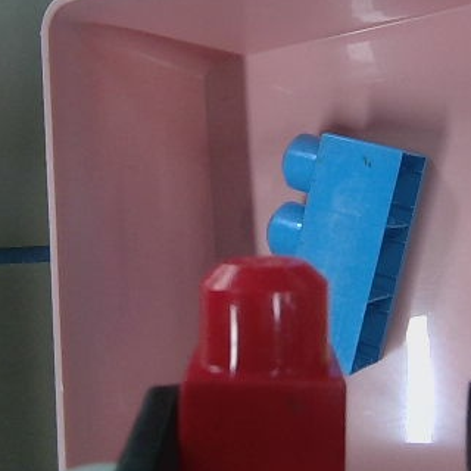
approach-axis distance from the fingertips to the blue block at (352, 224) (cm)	12.5
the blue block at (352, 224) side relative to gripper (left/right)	right
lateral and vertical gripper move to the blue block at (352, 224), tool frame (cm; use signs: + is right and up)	(2.0, 2.3)
